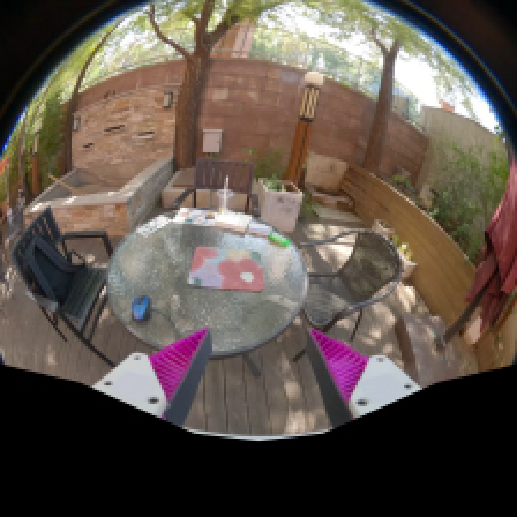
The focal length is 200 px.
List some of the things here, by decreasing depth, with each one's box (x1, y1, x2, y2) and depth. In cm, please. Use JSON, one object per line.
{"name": "white planter pot", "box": [372, 219, 395, 238], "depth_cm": 246.5}
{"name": "wooden lamp post", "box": [286, 72, 323, 187], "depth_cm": 246.2}
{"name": "white planter pot", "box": [258, 178, 302, 233], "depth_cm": 217.4}
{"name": "white planter pot", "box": [399, 254, 418, 279], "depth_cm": 199.0}
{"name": "black metal chair", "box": [171, 159, 261, 217], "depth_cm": 151.8}
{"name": "black metal chair", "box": [300, 231, 402, 342], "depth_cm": 108.6}
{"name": "clear plastic cup", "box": [217, 189, 233, 212], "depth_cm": 96.7}
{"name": "paper", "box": [173, 208, 217, 226], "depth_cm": 95.1}
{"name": "green object", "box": [268, 231, 289, 247], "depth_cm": 90.4}
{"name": "paper", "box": [136, 215, 171, 238], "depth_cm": 87.6}
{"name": "floral mouse pad", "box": [187, 247, 263, 291], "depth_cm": 70.6}
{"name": "blue computer mouse", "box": [132, 295, 150, 321], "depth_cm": 50.1}

